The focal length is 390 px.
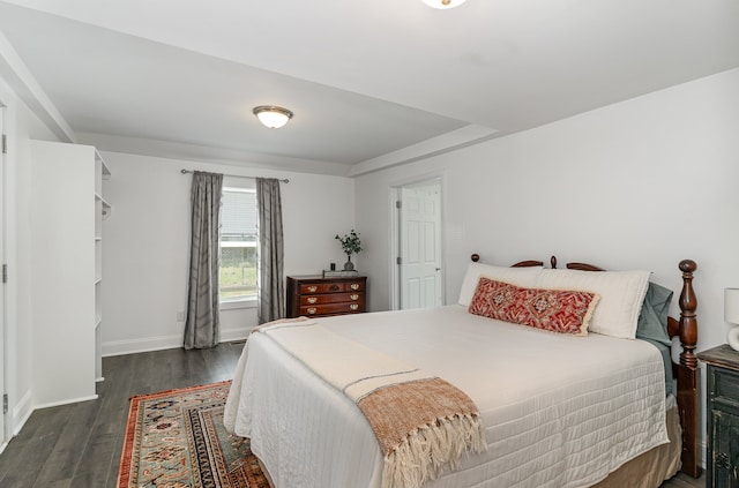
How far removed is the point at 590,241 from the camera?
2.86m

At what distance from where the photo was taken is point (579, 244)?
293cm

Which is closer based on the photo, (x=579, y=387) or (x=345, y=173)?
(x=579, y=387)

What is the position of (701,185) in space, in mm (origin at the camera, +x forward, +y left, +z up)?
(2289, -1961, 348)

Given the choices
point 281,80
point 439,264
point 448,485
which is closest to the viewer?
point 448,485

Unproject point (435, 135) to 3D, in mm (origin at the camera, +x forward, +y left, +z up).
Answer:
(3965, -679, 1111)

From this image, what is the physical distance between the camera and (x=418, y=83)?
2357mm

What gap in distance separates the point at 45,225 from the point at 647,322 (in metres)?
4.23

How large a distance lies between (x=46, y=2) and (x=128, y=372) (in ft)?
10.8

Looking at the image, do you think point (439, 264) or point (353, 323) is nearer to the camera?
point (353, 323)

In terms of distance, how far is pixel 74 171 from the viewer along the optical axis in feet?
10.0

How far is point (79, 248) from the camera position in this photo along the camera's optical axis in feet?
10.1

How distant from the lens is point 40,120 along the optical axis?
3.14 m

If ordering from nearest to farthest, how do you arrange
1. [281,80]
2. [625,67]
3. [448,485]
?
[448,485], [625,67], [281,80]

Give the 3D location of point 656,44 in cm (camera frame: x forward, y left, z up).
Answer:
(193, -143, 100)

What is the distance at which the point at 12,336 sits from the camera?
251 cm

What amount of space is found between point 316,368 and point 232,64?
74.8 inches

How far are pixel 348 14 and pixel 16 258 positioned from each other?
2.73m

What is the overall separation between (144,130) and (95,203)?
2.96ft

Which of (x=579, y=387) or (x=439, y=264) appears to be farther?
(x=439, y=264)

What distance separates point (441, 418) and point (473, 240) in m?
2.76

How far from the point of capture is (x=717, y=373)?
1835 millimetres

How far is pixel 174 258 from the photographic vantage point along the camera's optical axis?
465cm
